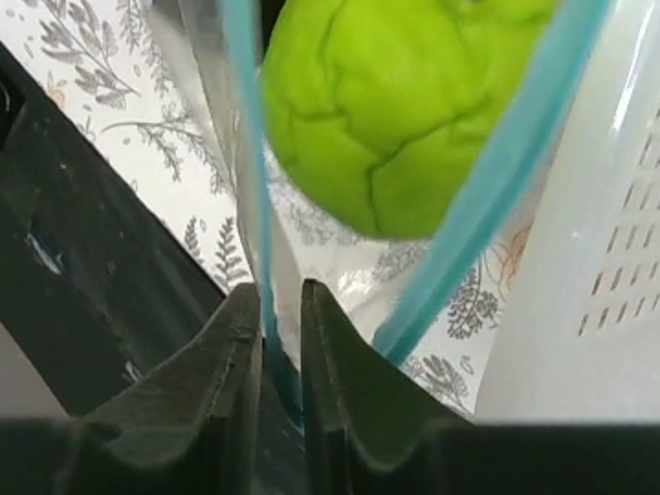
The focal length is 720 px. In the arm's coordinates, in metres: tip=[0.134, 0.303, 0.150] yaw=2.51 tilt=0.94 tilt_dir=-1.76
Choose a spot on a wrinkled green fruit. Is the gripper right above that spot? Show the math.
Wrinkled green fruit: pixel (402, 43)
Going straight down, the gripper lands at: (468, 242)
Error right in the image ≈ 0.018 m, ignoring height (the point only appears left of the landing spot because of the viewpoint)
Error up in the image ≈ 0.054 m
Image right, in the arm's axes = (cos(yaw), sin(yaw)) = (cos(2.51), sin(2.51)) = (-0.807, 0.590)
Image up, in the arm's axes = (-sin(yaw), cos(yaw)) = (-0.590, -0.807)
Move = error right × image right + error up × image up = 0.018 × (-0.807, 0.590) + 0.054 × (-0.590, -0.807) = (-0.046, -0.033) m
Goal = tip + move = (0.134, 0.303) + (-0.046, -0.033) = (0.088, 0.270) m
Length of the move = √((-0.046)² + (-0.033)²) = 0.057 m
Lined up (within 0.02 m)? 0.057 ≥ 0.02, so no
